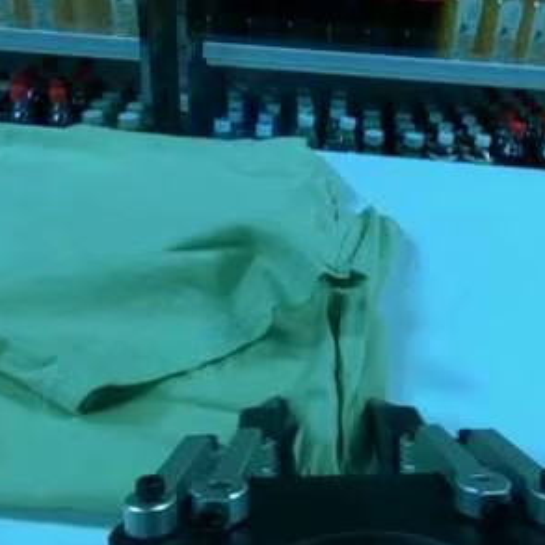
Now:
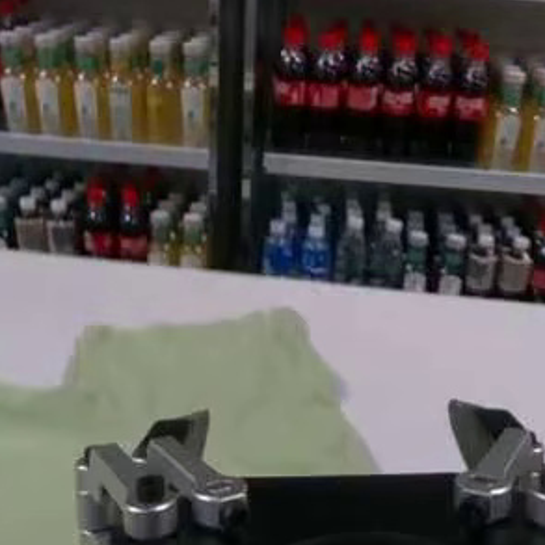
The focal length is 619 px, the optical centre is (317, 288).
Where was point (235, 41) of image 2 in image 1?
out of view
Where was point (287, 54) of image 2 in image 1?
out of view
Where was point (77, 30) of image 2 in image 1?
out of view
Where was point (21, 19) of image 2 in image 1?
out of view
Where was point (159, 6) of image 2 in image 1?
out of view
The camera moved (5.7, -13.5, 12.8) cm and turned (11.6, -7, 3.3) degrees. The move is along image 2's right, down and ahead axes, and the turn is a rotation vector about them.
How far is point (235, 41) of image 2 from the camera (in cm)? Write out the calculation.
Match in image 1: out of view, so can't triangulate
Depth by eye ≈ 105.8 cm
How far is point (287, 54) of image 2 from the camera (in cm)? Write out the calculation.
Match in image 1: out of view, so can't triangulate
Depth by eye ≈ 117.1 cm
